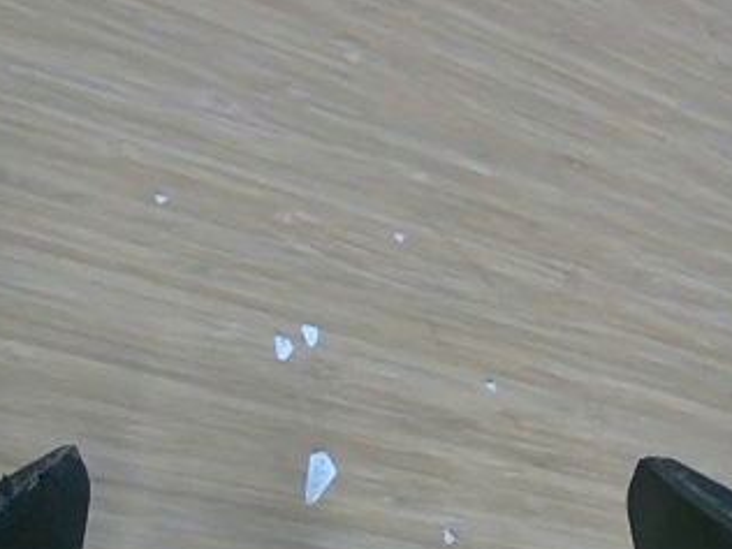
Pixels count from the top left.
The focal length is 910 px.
**Checking: how far is the point at (x=696, y=258) from my camera right now? In centimeters, please. Answer in JSON.**
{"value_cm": 36.9}

**How far is the point at (x=211, y=221) from me, looking through this camera? In centimeters, please. Answer in JSON.**
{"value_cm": 29.0}

**What is the distance between the camera and the point at (x=661, y=540)? In centimeters, please. Answer in JSON.**
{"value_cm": 13.2}

**i need the depth for the point at (x=598, y=198)
In centimeters, please. Answer in JSON.**
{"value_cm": 36.0}

**the depth at the point at (x=425, y=540)? In centimeters, please. Answer in JSON.**
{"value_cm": 27.5}

